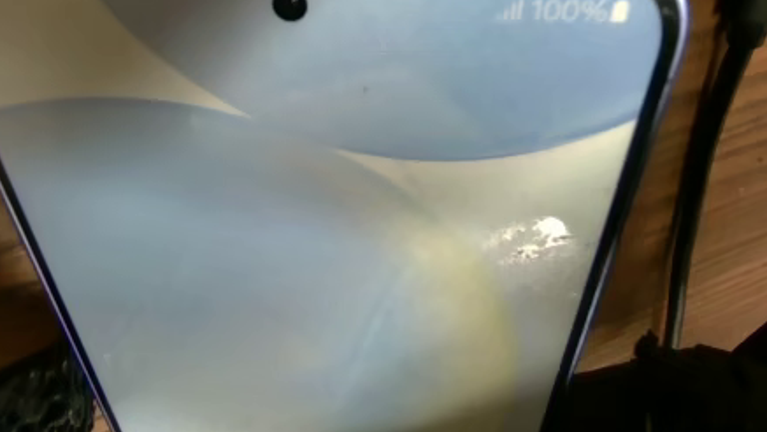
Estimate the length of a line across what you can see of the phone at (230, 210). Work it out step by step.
Physical size ≈ 8.8 cm
Opposite edges: (13, 215), (629, 203)
Apparent size = sqrt((629 - 13)^2 + (215 - 203)^2) = 616 px
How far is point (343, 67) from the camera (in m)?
0.070
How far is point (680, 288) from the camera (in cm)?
16.1
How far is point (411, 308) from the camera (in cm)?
9.2
